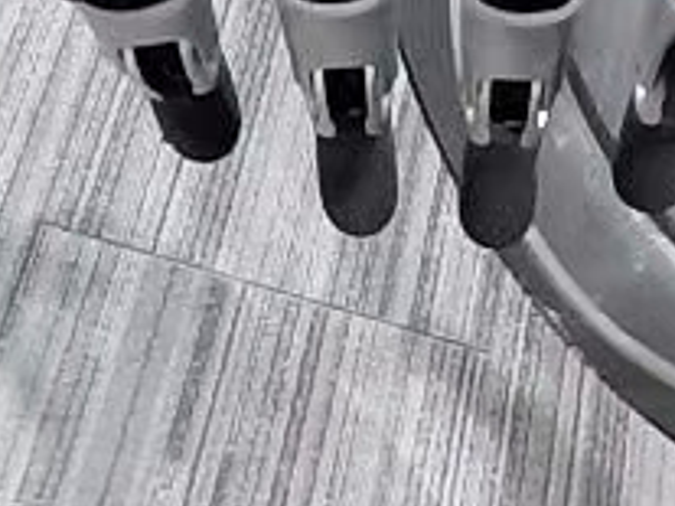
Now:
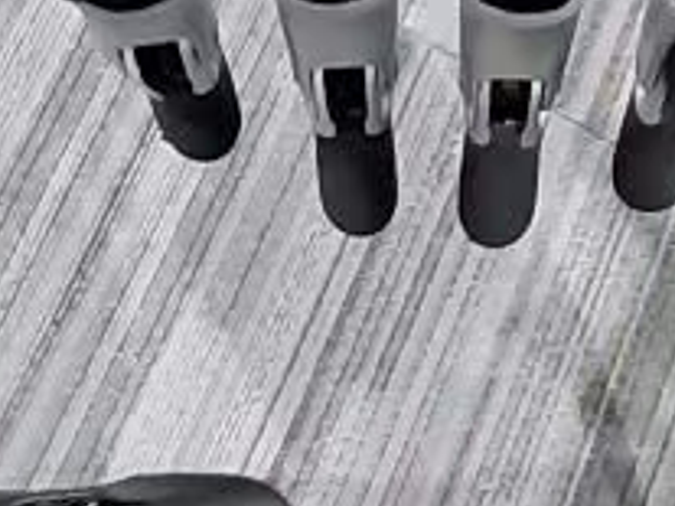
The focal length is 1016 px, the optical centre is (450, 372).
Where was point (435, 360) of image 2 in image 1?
out of view
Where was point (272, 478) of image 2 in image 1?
out of view
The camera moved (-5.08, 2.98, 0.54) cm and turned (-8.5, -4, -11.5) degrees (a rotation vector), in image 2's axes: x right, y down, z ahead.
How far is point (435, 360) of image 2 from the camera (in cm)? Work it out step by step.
In image 1: out of view, so can't triangulate
Depth: about 61.0 cm
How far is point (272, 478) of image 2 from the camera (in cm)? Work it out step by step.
In image 1: out of view, so can't triangulate
Depth: about 57.6 cm
